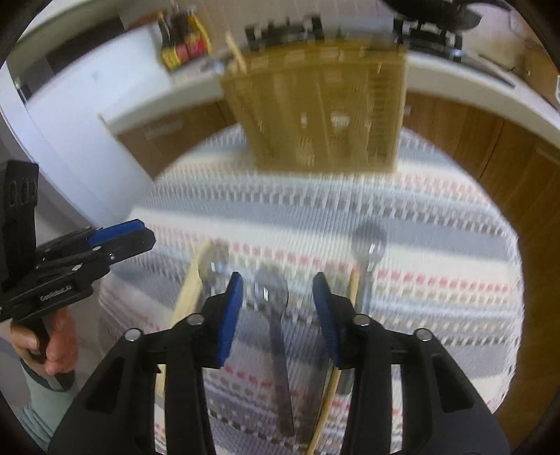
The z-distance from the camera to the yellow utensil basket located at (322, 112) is 18.2 cm.
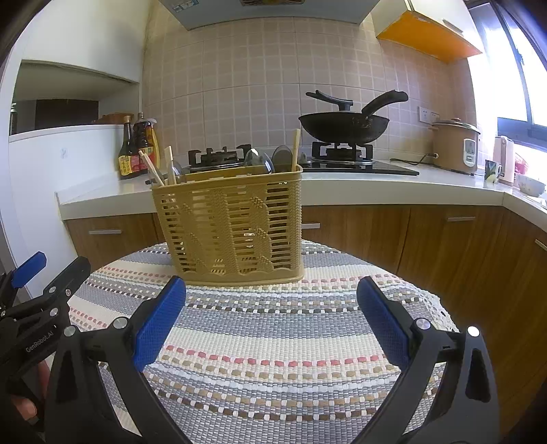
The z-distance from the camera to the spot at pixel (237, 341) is 18.9 cm.
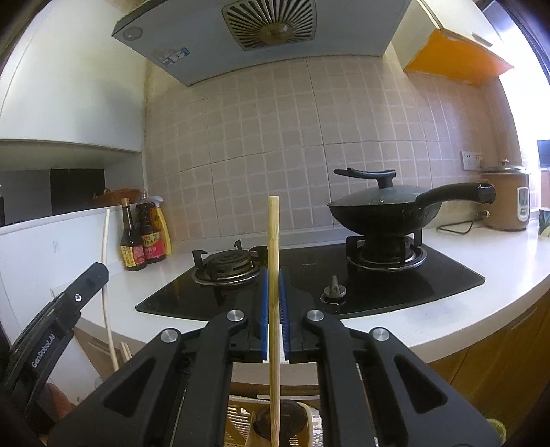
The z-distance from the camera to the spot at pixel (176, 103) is 78.4 cm.
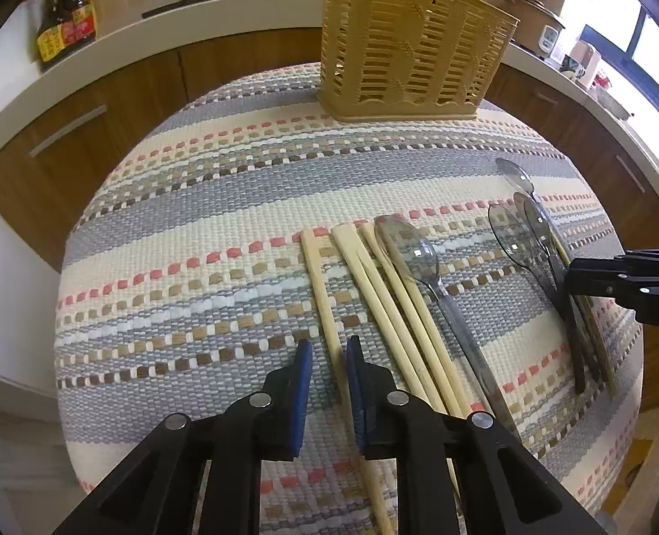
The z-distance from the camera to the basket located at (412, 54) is 16.7 cm.
